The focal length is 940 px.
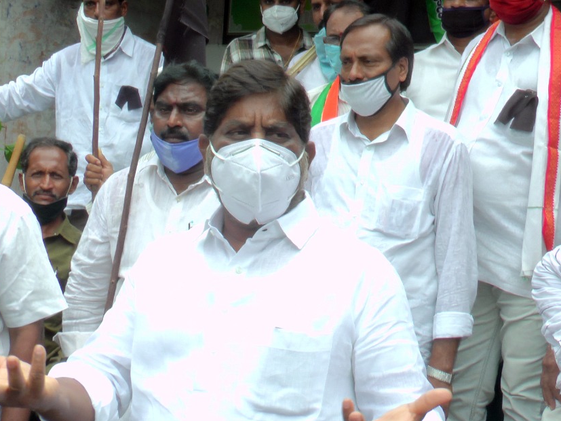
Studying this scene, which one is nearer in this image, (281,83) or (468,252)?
(281,83)

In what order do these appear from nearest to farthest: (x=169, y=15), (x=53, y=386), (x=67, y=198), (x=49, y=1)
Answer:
1. (x=53, y=386)
2. (x=169, y=15)
3. (x=67, y=198)
4. (x=49, y=1)

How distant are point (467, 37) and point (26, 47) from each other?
3.81m

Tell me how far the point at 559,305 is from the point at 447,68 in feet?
6.01

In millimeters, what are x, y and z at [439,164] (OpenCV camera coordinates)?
(609, -175, 3571)

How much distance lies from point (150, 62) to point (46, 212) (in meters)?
1.56

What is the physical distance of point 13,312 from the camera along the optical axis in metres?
3.34

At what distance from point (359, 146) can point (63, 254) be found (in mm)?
1769

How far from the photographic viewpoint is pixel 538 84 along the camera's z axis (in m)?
3.83

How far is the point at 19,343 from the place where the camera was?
3.35m

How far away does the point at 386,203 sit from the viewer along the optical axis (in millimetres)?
3547

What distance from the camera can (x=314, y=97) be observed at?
463 centimetres

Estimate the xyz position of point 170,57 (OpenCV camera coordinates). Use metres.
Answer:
(-0.54, -0.75, 4.62)

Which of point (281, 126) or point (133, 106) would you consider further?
point (133, 106)

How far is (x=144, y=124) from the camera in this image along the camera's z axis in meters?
4.14

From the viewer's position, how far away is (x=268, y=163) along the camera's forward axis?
7.77ft

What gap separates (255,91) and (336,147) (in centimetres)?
141

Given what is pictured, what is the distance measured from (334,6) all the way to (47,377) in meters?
3.12

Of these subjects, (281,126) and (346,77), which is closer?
(281,126)

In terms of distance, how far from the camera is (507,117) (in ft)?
12.6

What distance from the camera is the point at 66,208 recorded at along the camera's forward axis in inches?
234

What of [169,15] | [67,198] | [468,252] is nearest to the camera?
[468,252]

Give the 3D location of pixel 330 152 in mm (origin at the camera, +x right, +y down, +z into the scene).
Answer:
(202, -234, 3773)
